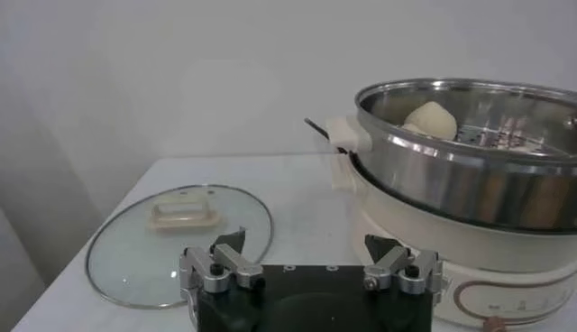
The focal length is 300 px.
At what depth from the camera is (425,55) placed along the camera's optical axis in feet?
2.055

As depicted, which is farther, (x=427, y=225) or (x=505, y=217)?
(x=427, y=225)

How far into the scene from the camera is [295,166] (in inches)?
26.95

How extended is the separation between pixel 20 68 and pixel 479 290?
86.4cm

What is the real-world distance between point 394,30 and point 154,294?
62.7 centimetres

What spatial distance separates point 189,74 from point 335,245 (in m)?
0.457

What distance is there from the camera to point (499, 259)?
0.273 m

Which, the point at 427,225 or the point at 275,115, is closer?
the point at 427,225

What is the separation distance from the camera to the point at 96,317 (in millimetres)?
363

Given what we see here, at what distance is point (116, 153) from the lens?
2.325 feet

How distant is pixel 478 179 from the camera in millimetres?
246

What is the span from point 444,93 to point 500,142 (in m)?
0.109

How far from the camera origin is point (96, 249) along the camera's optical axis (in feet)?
1.500

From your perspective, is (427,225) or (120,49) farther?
(120,49)

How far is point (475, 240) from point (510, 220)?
34mm

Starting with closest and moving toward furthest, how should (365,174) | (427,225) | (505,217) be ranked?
1. (505,217)
2. (427,225)
3. (365,174)

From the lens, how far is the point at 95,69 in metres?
0.611

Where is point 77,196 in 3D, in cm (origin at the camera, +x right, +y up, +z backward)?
(-55.0, -7.5, -76.1)

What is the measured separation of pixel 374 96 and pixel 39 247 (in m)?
0.996

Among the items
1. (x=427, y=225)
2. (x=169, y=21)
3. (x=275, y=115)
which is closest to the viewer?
(x=427, y=225)

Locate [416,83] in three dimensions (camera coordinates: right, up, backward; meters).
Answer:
(0.196, 0.129, -0.456)

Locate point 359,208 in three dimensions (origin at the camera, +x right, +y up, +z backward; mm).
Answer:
(86, -52, -372)

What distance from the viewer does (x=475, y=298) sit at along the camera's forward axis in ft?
0.976
